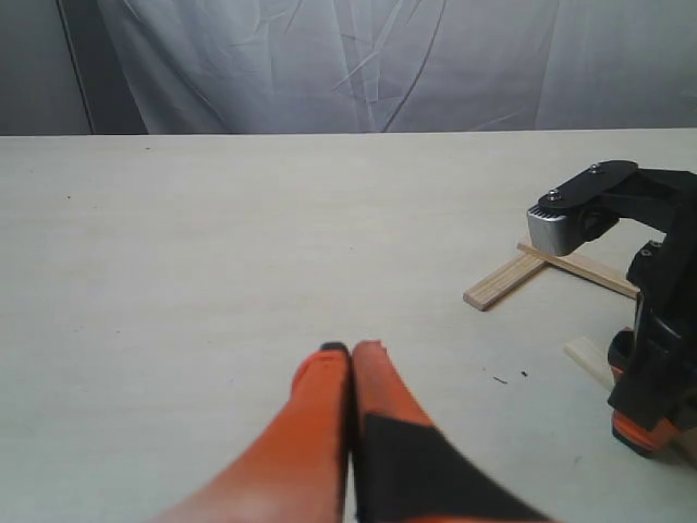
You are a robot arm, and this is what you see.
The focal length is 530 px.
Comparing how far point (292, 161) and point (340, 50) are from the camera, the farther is point (340, 50).
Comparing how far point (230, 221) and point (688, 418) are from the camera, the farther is point (230, 221).
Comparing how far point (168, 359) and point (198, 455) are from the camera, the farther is point (168, 359).
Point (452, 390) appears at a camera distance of 342 mm.
